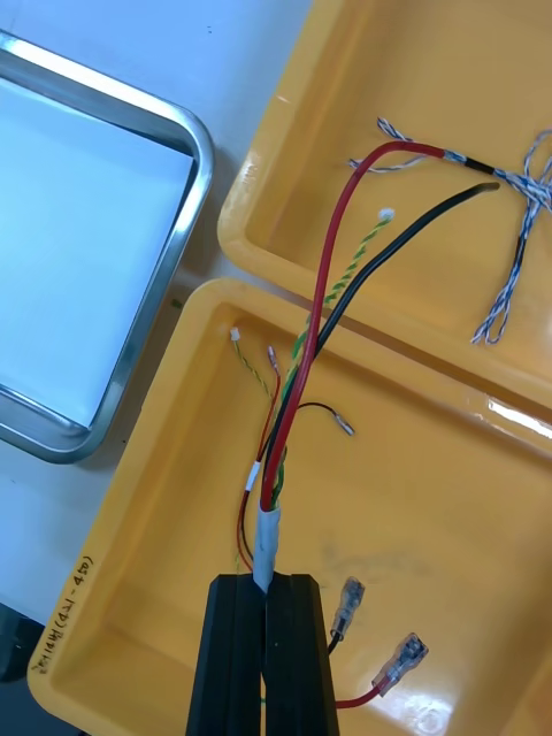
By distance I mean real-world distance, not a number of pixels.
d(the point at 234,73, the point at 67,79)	11cm
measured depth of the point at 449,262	31cm
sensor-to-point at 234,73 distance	31cm
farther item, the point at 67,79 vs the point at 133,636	the point at 133,636
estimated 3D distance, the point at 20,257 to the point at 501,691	48cm
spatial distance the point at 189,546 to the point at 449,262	28cm
